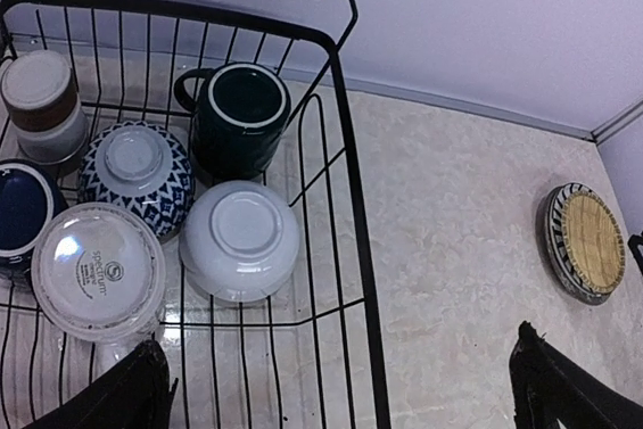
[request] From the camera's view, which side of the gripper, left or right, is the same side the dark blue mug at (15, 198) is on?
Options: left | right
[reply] left
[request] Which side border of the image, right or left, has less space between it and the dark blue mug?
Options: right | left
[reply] left
